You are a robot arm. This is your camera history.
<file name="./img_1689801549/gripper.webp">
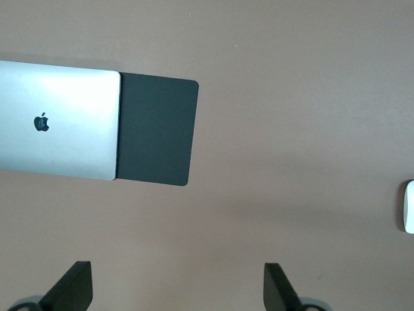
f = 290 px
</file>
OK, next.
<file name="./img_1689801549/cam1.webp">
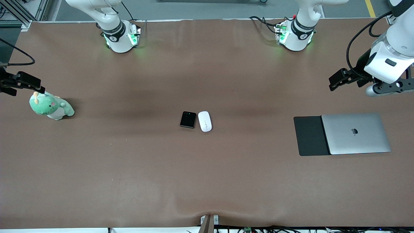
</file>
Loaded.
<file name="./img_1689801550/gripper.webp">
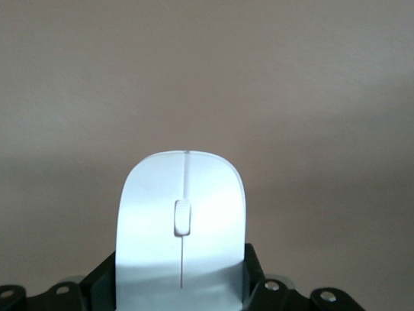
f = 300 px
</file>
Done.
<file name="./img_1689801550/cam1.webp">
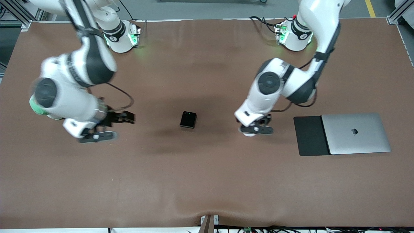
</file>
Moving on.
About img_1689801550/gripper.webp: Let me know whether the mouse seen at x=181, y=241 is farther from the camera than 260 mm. no
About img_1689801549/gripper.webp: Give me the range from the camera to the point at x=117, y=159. 583 mm
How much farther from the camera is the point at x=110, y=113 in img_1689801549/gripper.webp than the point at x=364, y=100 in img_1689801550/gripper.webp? 264 mm
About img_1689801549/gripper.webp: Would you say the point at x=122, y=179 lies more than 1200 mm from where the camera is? no
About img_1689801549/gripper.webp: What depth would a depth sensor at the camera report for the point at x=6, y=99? 555 mm
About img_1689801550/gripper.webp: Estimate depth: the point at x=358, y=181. 307 mm
